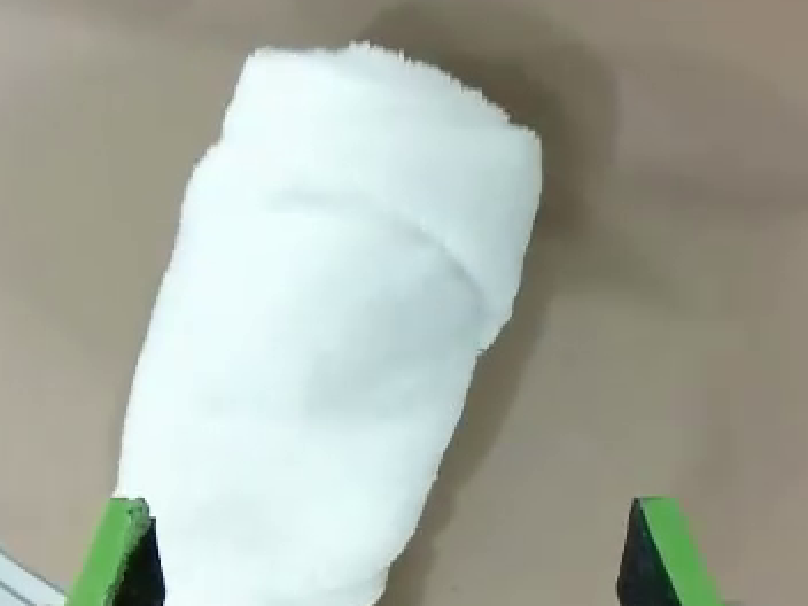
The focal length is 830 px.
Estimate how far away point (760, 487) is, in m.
0.220
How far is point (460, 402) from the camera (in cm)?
20.4
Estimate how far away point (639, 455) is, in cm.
23.0
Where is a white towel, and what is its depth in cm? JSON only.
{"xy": [308, 460], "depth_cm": 18.4}
